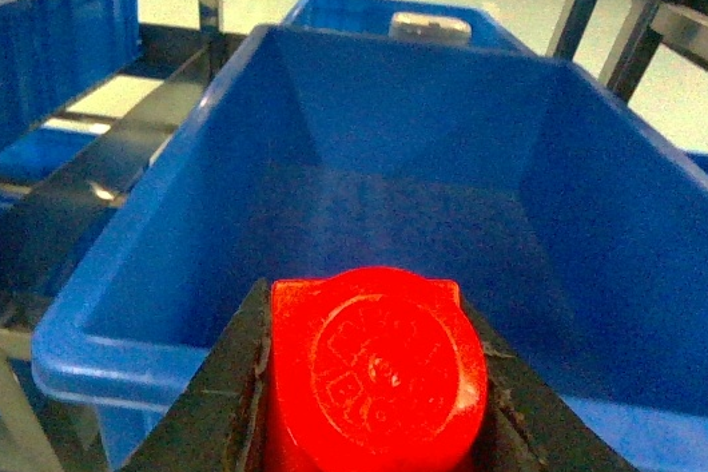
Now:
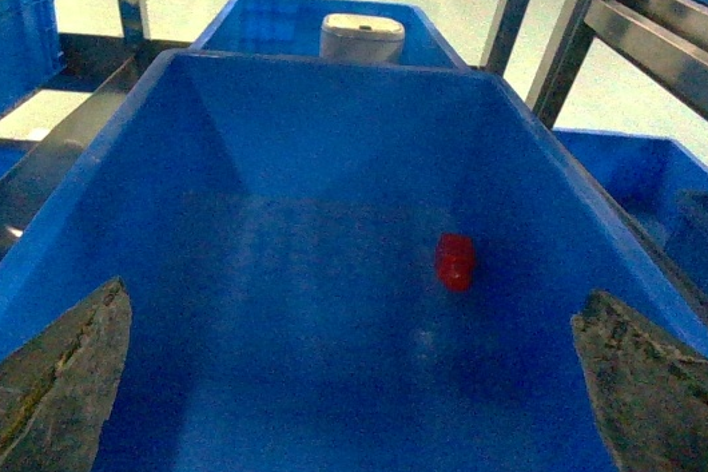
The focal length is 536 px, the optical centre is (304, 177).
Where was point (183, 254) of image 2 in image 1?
[267, 212]
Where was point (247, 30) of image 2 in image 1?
[317, 24]
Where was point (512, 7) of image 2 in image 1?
[577, 12]
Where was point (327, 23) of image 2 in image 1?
[397, 19]
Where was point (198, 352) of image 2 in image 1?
hidden
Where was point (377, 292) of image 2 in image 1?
[451, 257]
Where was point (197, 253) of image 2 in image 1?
[279, 212]
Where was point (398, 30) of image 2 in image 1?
[465, 28]
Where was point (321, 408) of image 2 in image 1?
hidden
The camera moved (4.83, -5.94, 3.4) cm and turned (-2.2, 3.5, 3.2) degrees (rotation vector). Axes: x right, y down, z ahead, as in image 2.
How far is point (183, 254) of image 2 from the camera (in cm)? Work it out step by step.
Same point in image 1: (267, 212)
Lens distortion: small
Without the rotation = (267, 212) rotated by (2.2, -3.5, -3.2) degrees = (235, 194)
Shift in y = 194 − 254 = -60 px
Pixels from centre = 194 − 177 = 17 px
Depth = (focal length × move down − pixels from centre × move ahead) ÷ shift = (536 × (-5.94) − 17 × 3.4) ÷ (-60) = (-3183.84 − 57.8) ÷ (-60) = -3241.64 ÷ (-60) = 54.0 cm
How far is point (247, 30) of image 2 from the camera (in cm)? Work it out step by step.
Same point in image 1: (317, 24)
Lens distortion: small
Without the rotation = (317, 24) rotated by (2.2, -3.5, -3.2) degrees = (275, 2)
Shift in x = 275 − 247 = 28 px
Pixels from centre = 275 − 304 = -29 px
Depth = (focal length × move right − pixels from centre × move ahead) ÷ shift = (536 × 4.83 − (-29) × 3.4) ÷ 28 = (2588.88 − (-98.6)) ÷ 28 = 2687.48 ÷ 28 = 96.0 cm
